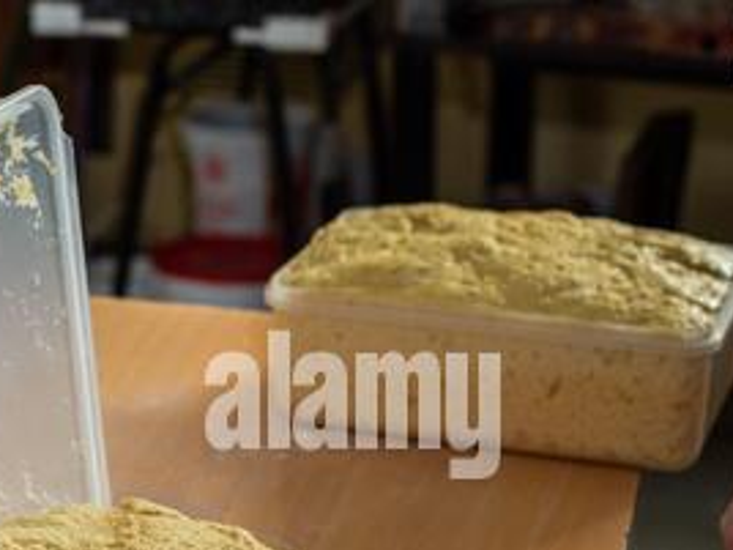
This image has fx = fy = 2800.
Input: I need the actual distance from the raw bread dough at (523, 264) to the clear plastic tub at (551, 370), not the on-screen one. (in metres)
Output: 0.10 meters
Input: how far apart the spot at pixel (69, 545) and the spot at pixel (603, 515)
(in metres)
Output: 0.45 meters
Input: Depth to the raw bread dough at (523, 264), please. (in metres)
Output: 2.21 meters
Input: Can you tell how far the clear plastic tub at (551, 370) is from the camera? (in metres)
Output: 2.17 meters
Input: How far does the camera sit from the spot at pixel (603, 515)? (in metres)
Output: 2.13 meters
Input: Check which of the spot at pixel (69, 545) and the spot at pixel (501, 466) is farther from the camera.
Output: the spot at pixel (501, 466)
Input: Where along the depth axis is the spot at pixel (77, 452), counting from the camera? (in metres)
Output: 1.99 meters
